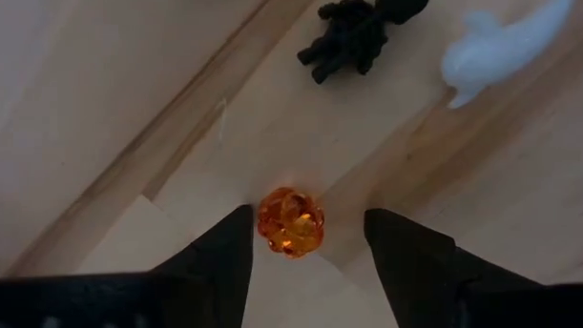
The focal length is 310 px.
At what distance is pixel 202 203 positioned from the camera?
0.358ft

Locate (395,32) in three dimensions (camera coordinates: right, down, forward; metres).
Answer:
(0.028, -0.035, 0.082)

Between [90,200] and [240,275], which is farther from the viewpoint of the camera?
[90,200]

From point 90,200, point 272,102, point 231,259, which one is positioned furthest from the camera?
point 90,200

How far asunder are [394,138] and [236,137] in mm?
49

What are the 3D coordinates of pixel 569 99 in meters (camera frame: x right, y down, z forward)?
(0.077, -0.018, 0.084)

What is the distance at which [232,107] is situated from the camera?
95 mm

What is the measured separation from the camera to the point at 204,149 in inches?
3.98

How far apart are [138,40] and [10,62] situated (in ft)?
0.141

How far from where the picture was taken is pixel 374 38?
75 millimetres

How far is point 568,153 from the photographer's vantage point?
0.293 ft

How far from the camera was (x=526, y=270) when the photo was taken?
0.348 feet

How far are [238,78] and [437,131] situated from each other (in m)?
0.061

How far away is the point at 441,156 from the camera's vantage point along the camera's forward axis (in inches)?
3.69

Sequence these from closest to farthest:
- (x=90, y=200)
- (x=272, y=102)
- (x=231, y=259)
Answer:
1. (x=231, y=259)
2. (x=272, y=102)
3. (x=90, y=200)

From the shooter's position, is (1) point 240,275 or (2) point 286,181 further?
(2) point 286,181

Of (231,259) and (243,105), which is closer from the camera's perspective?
(231,259)

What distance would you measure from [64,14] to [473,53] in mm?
113

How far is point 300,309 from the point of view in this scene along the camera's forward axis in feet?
0.408

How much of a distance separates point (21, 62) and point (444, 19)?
0.407 ft

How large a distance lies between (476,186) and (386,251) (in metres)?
0.036

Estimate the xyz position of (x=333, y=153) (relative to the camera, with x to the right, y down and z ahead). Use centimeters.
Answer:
(1.3, -0.3, 9.7)

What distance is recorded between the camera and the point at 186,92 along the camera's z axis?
0.310ft
